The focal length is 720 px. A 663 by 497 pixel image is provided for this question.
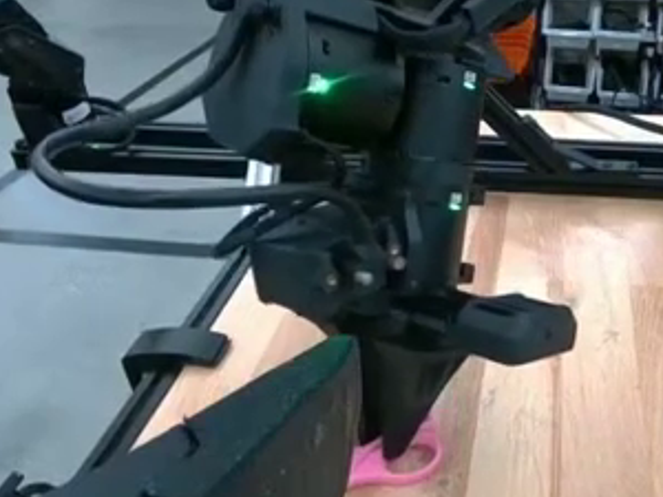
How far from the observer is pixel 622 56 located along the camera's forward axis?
2.06 metres

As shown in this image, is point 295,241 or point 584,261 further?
point 584,261

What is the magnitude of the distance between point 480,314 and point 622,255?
24.2 centimetres

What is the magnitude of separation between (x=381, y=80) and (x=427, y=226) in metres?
0.07

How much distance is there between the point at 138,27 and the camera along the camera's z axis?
404.9 cm

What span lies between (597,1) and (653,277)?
177.7cm

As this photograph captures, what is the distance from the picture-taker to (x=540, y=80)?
2.23 meters

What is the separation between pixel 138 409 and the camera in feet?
1.45

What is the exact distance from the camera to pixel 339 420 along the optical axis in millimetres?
96

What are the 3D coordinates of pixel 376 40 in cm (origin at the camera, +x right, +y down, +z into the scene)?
(2.1, -9.3, 32.0)

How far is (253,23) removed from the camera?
30.9 centimetres

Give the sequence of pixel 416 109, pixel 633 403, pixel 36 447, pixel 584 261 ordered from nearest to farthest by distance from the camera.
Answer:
pixel 416 109, pixel 633 403, pixel 584 261, pixel 36 447

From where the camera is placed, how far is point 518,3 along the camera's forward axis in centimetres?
32.7

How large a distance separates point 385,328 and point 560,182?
31.1cm

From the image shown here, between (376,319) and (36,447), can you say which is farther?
(36,447)

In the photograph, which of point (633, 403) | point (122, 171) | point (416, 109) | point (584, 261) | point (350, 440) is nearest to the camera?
point (350, 440)

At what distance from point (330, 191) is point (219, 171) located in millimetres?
376

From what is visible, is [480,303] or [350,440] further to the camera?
[480,303]

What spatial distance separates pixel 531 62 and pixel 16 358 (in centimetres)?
171.8

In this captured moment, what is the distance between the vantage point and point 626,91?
6.870 ft

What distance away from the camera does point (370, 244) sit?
0.32 meters

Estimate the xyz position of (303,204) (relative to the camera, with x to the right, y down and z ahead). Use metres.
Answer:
(-0.011, -0.021, 0.344)

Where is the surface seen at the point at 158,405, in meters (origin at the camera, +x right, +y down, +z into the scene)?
(-0.097, 0.091, 0.442)
